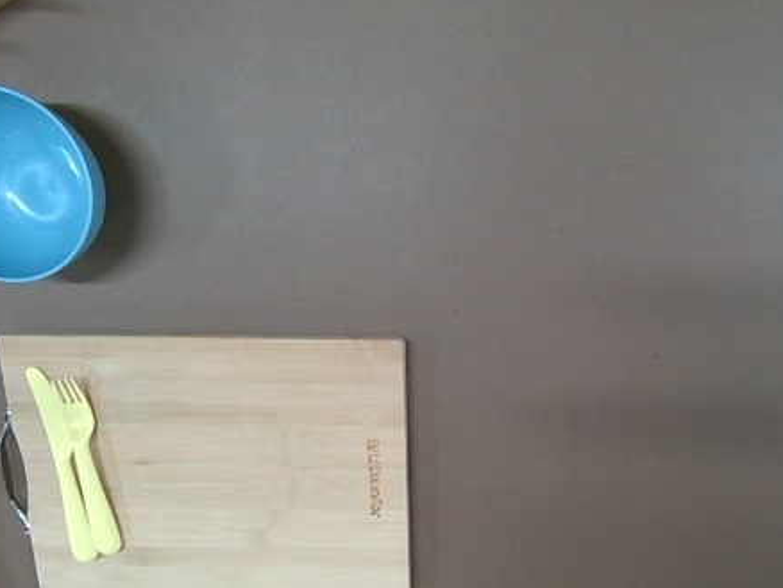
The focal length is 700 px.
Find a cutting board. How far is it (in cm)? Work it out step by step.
Pixel: (251, 456)
Opposite edges: (24, 467), (406, 472)
Span in pixels = sqrt((406 - 24)**2 + (472 - 467)**2) = 382 px
Actual span ~ 32.6 cm
Depth = focal length * actual span / span in pixels = 700 * 32.6 / 382 = 59.7 cm
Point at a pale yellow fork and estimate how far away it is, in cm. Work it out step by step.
Pixel: (75, 408)
Opposite edges: (68, 379), (113, 552)
Span in pixels = sqrt((113 - 68)**2 + (552 - 379)**2) = 179 px
Actual span ~ 15.3 cm
Depth = focal length * actual span / span in pixels = 700 * 15.3 / 179 = 59.8 cm
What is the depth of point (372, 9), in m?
0.506
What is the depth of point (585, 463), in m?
0.593
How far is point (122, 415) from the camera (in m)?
0.570
